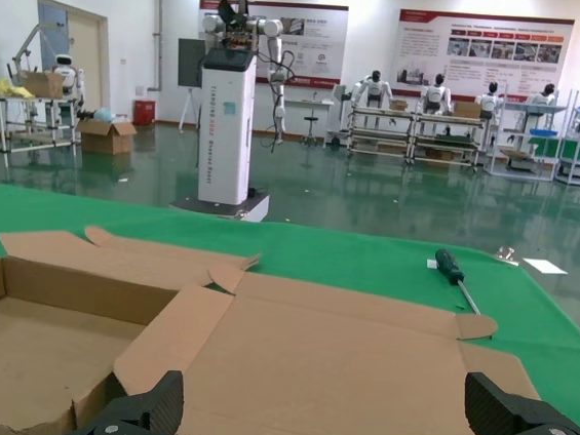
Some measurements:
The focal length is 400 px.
Prompt: Depth to the point at (512, 84), please.
Response: 5.88 meters.

Prompt: Depth to the point at (355, 240), please.
Response: 0.79 meters.

Prompt: Depth to the point at (438, 168), please.
Response: 5.64 meters.

Prompt: Depth to the point at (119, 4), please.
Response: 6.02 meters.

Prompt: Depth to the point at (415, 99), please.
Response: 6.10 meters.

Prompt: Depth to the point at (205, 427), please.
Response: 0.29 meters.

